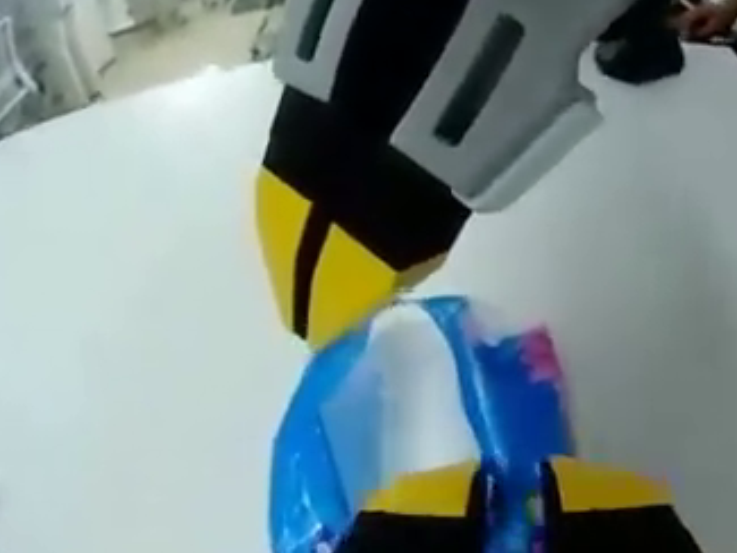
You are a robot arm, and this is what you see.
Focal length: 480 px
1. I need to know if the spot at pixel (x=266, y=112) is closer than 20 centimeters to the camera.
No.
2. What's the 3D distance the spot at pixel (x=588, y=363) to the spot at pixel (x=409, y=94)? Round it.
15 centimeters.
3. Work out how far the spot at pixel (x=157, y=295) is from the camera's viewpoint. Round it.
28 centimeters.
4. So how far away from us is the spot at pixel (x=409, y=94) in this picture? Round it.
10 centimeters.
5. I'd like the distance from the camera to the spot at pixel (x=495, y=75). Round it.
8 centimeters.
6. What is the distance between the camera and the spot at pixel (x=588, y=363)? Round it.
19 centimeters.
